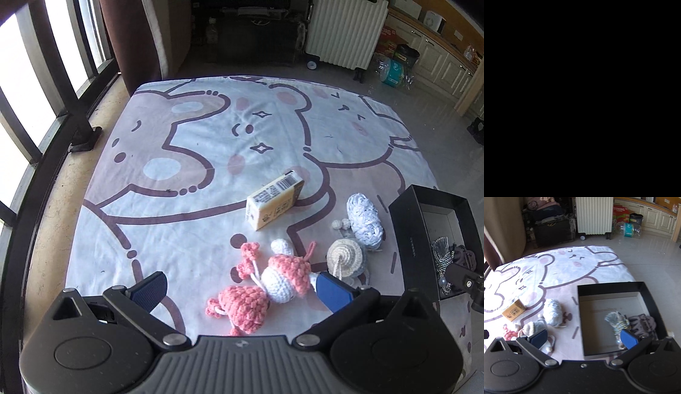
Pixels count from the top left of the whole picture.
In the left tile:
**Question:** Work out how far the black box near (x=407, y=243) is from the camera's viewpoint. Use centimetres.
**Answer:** about 26.9 cm

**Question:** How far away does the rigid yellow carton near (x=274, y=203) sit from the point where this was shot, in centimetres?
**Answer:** about 25.6 cm

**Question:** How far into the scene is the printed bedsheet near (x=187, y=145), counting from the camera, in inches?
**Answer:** about 14.1 in

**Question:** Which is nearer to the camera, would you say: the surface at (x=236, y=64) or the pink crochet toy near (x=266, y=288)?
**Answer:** the pink crochet toy near (x=266, y=288)

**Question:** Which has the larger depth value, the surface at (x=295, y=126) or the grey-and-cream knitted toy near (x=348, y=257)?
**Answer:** the surface at (x=295, y=126)

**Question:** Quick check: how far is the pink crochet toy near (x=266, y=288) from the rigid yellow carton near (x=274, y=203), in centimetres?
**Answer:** about 9.5 cm

